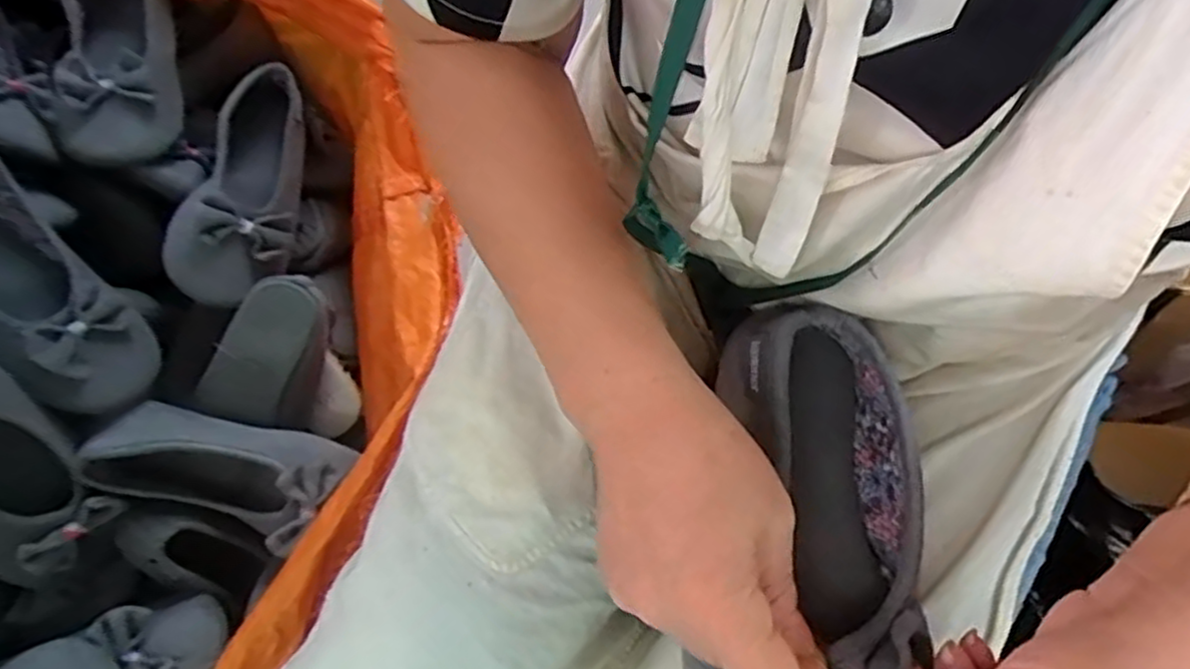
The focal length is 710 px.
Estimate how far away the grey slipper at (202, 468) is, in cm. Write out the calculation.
Opposite edges: (108, 426), (320, 504)
Physical span across the line of sight ~ 17.9 cm
Apparent span = sqrt((320 - 108)**2 + (504 - 426)**2) = 226 px
Depth = focal length * physical span / apparent span = 710 * 17.9 / 226 = 56.2 cm
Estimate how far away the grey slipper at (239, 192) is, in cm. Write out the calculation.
Opposite edges: (292, 73), (191, 298)
Physical span across the line of sight ~ 22.1 cm
Apparent span = sqrt((292 - 191)**2 + (298 - 73)**2) = 247 px
Depth = focal length * physical span / apparent span = 710 * 22.1 / 247 = 63.5 cm
